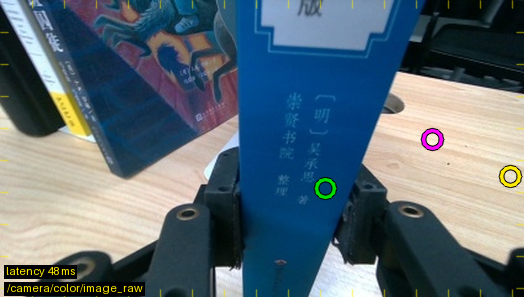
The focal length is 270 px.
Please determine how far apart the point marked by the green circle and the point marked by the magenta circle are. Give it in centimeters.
21.0cm
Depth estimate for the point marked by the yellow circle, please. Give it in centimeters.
19.8cm
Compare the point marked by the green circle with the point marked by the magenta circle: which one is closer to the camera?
The point marked by the green circle
